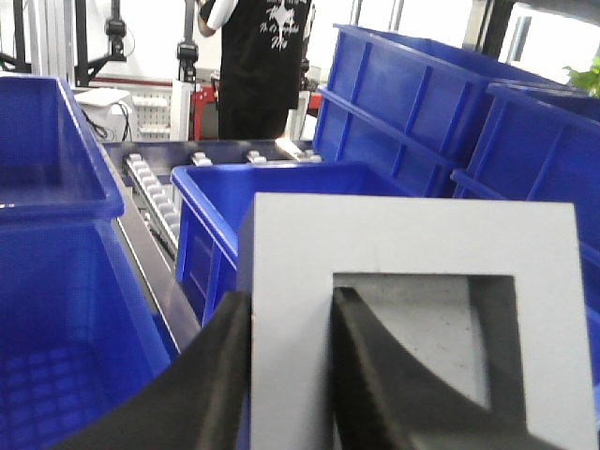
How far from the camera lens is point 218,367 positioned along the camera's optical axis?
8.1 cm

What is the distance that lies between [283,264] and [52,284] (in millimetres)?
446

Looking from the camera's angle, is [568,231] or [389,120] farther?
[389,120]

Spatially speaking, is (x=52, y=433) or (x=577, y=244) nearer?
(x=577, y=244)

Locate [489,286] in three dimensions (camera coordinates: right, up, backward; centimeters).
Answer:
(5.5, -2.3, -12.8)

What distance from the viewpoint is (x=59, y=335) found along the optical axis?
0.510m

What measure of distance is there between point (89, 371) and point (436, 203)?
18.86 inches

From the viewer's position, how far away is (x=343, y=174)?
2.521 ft

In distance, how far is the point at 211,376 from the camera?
0.253 ft

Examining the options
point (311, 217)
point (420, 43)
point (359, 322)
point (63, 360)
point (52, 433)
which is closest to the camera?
point (359, 322)

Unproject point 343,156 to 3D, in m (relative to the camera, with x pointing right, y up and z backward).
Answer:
(0.136, 0.120, -1.148)

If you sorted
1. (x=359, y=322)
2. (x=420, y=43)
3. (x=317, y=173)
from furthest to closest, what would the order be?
1. (x=420, y=43)
2. (x=317, y=173)
3. (x=359, y=322)

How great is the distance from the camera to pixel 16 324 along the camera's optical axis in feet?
1.589

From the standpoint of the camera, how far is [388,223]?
12.1 cm

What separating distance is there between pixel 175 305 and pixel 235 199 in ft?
0.572

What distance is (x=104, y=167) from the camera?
566mm

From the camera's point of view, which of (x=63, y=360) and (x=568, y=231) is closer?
(x=568, y=231)

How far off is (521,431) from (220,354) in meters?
0.049

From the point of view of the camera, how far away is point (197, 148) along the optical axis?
111.8 centimetres

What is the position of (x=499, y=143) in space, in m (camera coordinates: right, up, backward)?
(0.352, 0.101, -0.778)

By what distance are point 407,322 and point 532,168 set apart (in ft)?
2.322

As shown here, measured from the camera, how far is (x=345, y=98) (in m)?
1.132

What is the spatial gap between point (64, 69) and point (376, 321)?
1.183m
